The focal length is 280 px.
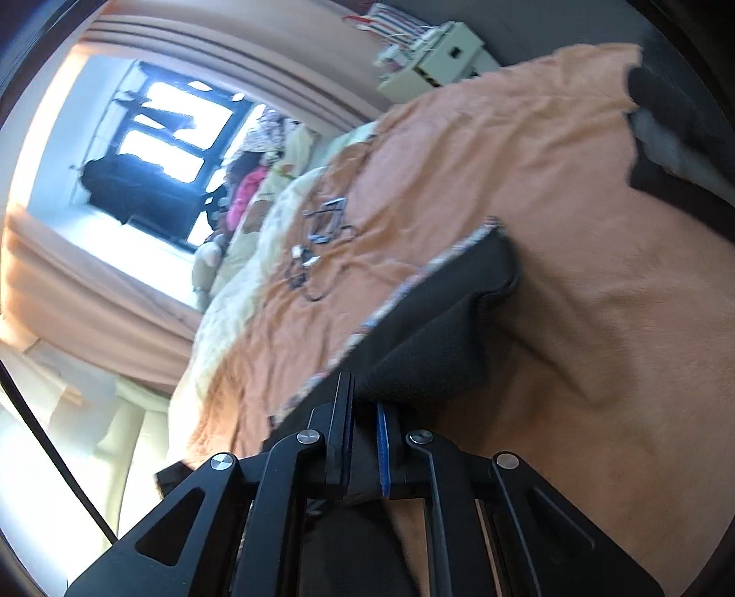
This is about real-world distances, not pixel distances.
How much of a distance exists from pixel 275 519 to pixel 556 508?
0.067 meters

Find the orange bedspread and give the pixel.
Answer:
(573, 229)

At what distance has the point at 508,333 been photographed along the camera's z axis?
16.3 centimetres

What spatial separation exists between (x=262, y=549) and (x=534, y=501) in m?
0.067

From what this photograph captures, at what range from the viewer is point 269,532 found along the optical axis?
0.153 ft

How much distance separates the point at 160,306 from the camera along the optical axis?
1.135m

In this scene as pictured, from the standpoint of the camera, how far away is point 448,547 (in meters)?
0.044

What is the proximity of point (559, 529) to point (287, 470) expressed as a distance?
7.3cm

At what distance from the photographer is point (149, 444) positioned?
109.3 centimetres

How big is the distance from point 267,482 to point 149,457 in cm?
159.3

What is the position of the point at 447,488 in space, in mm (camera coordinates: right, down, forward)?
(20, 43, 61)

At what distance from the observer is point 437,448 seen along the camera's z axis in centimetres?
7.7

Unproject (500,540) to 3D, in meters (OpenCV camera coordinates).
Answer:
(0.034, 0.059, 0.053)

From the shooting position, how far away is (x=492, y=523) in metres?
0.060

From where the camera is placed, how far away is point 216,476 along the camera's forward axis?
2.43 inches
